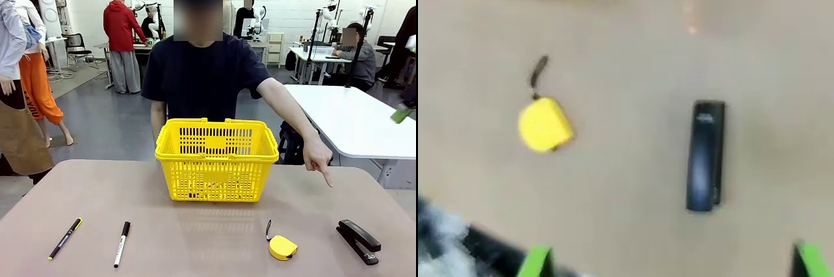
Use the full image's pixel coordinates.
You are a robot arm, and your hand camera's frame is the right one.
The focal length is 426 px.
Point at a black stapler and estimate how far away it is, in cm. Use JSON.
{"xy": [703, 156], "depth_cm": 42.7}
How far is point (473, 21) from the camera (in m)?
0.533
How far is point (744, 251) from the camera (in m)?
0.477
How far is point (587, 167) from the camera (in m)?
0.512
